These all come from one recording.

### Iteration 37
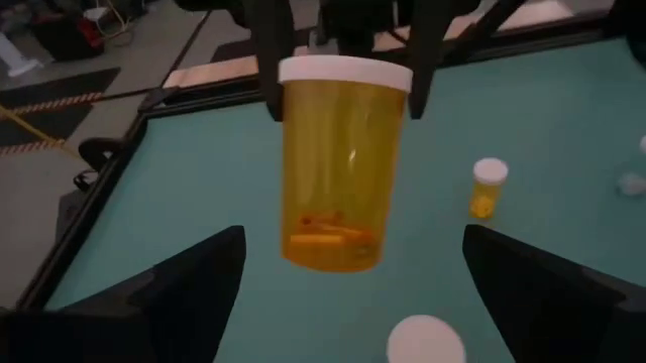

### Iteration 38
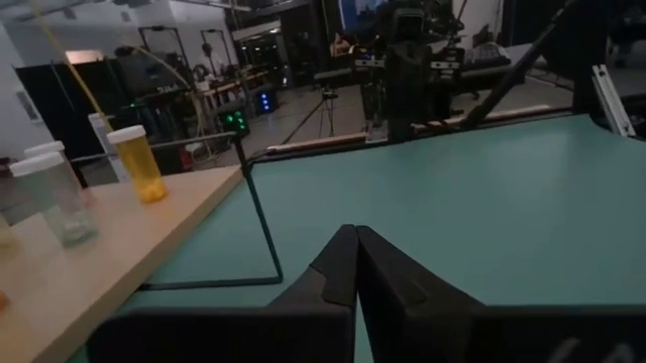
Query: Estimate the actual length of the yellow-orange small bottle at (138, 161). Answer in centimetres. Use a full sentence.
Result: The span of the yellow-orange small bottle at (138, 161) along its longest direction is 6.5 cm.
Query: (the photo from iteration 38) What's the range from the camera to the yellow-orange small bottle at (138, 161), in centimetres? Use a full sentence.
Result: The yellow-orange small bottle at (138, 161) appears at a camera distance of 26.5 cm.
